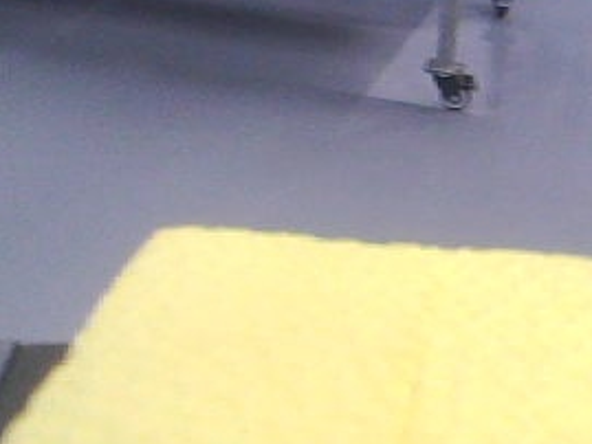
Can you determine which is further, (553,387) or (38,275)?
(38,275)

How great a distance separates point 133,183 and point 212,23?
90.6cm

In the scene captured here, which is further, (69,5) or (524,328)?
(69,5)

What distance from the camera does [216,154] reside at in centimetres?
224.7

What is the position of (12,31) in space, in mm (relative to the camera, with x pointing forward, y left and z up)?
(2845, 732, 496)

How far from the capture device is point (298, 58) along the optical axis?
2696mm

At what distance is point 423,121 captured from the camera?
2.395 metres

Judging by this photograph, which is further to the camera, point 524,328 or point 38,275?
point 38,275

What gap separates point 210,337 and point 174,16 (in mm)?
2929

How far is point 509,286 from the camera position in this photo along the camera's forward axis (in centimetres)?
10.5

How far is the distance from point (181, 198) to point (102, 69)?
0.670 meters

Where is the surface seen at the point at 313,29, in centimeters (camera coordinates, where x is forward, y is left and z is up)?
(287.6, -4.5, 51.7)

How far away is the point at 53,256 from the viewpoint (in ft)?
6.330

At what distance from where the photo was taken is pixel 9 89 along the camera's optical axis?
2.536 meters

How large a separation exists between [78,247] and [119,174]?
0.264 m

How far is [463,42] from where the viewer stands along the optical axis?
2.808m

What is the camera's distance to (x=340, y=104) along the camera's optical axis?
2.469 meters

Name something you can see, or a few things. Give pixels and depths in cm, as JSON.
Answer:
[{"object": "yellow foam block", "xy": [408, 438], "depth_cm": 8.4}]
